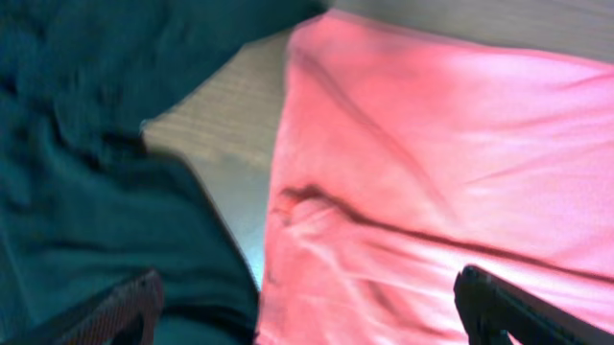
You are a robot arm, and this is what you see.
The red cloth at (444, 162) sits 23.4 cm from the gripper's fingertips.
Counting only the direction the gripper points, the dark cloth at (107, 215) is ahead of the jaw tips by 17.1 cm.
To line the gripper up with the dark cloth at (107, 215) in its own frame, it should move 18.8 cm to the left and 9.1 cm down.
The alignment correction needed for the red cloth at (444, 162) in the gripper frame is 12.6 cm to the right and 4.6 cm down.
